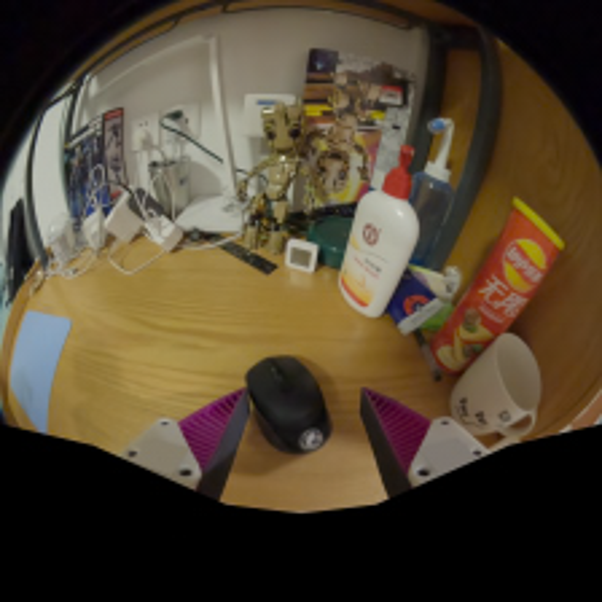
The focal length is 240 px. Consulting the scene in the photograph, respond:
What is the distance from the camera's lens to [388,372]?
0.790 ft

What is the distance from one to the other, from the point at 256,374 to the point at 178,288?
0.593 ft

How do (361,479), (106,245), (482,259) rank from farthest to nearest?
(106,245), (482,259), (361,479)

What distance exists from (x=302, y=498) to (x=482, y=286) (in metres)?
0.254

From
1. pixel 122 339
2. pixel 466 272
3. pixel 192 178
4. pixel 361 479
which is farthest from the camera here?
pixel 192 178

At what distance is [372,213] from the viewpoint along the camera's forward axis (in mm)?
216

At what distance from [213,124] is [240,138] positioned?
0.223ft

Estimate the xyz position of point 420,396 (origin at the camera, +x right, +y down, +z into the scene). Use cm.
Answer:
(13.2, 10.6, 22.0)

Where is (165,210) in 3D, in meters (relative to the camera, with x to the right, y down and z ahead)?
(-0.267, -0.175, 0.380)

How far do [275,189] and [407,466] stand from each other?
1.195ft

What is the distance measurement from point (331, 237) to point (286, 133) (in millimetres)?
180

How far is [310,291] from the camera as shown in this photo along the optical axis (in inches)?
12.33

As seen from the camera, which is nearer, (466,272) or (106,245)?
(466,272)

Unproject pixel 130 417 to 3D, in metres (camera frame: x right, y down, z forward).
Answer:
(-0.174, 0.120, 0.166)

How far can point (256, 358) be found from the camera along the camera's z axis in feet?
0.782

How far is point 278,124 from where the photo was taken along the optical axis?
271 mm

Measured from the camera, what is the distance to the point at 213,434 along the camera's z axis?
9.7 cm

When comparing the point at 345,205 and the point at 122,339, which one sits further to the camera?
the point at 345,205

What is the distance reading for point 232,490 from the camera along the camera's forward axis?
14.3 centimetres

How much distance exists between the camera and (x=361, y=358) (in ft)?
0.822

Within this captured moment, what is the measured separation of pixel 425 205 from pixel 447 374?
9.36 inches

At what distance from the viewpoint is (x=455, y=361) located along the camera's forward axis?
223mm
